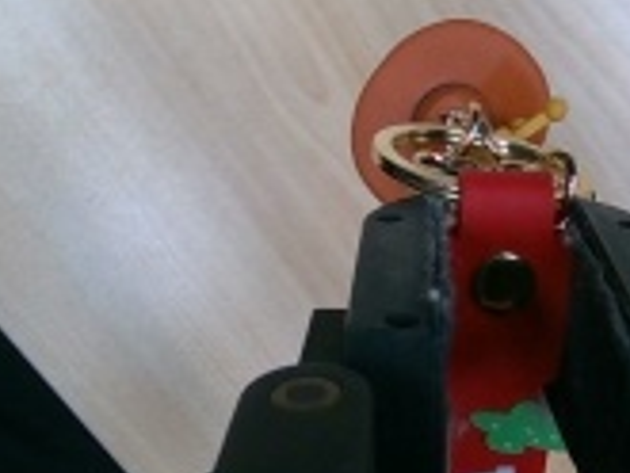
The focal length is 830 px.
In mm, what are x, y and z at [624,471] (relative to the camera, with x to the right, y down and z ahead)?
(29, 22, 75)

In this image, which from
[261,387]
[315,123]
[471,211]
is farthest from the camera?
[315,123]

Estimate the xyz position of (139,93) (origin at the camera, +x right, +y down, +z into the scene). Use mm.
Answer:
(-56, -47, 285)

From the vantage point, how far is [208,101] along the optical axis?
0.284 meters

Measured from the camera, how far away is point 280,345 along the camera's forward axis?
30.4 cm

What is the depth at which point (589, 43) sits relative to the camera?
10.86 inches

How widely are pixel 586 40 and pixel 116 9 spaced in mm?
156

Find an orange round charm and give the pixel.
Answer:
(448, 101)

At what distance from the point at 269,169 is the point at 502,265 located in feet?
0.639

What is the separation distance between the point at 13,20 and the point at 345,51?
0.106 m

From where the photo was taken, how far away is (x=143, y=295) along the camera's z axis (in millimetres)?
302

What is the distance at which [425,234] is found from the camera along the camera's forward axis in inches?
3.76

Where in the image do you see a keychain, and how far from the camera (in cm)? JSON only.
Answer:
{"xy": [505, 413], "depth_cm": 10.9}

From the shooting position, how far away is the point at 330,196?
0.290 metres

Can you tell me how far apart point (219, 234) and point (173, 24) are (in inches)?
2.81

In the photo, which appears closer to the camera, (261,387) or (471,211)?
(261,387)

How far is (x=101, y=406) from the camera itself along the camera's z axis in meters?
0.315

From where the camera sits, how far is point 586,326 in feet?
0.290

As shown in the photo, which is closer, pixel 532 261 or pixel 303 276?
pixel 532 261
